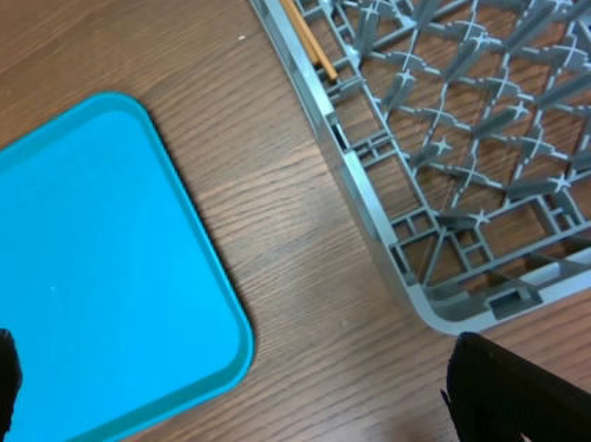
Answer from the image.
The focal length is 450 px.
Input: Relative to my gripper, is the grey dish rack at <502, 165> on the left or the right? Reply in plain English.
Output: To line up with the grey dish rack at <502, 165>, the gripper must shift right.
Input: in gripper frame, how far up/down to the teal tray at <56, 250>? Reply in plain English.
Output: For the arm to point straight at the teal tray at <56, 250>, its up/down shift in the end effector's frame is 172 millimeters down.
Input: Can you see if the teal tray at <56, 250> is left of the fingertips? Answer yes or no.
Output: yes
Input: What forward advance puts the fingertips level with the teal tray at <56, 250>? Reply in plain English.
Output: For the fingertips to be even with the teal tray at <56, 250>, the arm must advance 315 millimeters.
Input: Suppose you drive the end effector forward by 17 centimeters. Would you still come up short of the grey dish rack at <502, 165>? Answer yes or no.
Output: yes
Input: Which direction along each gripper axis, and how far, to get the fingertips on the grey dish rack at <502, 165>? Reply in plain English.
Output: In the gripper's own frame, the offset from the fingertips to the grey dish rack at <502, 165> is 220 millimeters to the right, 62 millimeters down and 272 millimeters forward.
